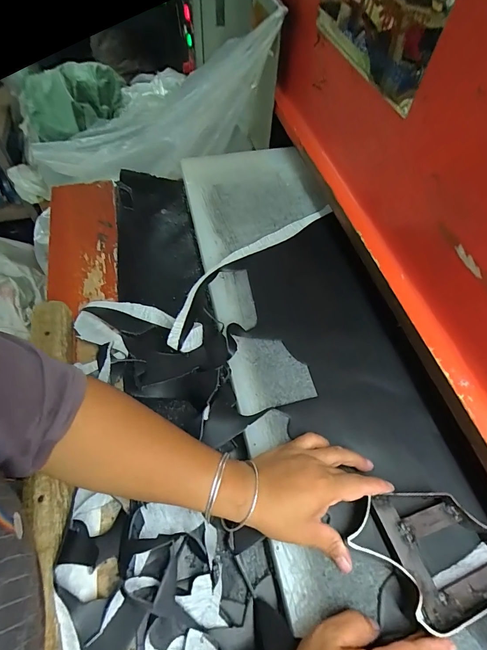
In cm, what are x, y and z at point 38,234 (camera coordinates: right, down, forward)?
(-51.8, -22.8, 86.3)

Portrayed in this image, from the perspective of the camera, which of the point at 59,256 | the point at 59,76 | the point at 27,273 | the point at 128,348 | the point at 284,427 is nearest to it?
the point at 284,427

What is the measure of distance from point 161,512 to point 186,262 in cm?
37.1

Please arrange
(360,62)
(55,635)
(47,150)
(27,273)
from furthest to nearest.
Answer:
(27,273) → (47,150) → (360,62) → (55,635)

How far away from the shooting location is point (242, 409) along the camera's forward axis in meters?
0.42

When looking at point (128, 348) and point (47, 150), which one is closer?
point (128, 348)

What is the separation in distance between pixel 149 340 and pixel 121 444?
200 millimetres

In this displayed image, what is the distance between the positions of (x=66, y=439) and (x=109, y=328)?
207 millimetres

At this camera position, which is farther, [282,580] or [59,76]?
[59,76]

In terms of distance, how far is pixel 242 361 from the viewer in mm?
449

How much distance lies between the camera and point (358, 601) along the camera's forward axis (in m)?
0.32

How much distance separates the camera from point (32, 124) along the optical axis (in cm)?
100.9

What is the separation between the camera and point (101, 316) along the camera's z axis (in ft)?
1.57

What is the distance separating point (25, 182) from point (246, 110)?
74.8cm

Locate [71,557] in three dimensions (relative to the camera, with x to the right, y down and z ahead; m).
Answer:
(-0.150, 0.202, 0.297)

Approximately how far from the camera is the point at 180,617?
0.32 m

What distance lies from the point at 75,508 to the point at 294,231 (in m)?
0.48

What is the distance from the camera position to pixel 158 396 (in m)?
0.45

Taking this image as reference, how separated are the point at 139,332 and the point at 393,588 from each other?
41.1cm

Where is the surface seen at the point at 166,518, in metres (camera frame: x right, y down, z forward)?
(-0.084, 0.209, 0.369)

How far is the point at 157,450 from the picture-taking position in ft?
1.03

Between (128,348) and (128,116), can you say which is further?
(128,116)

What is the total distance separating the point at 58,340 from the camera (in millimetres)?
428
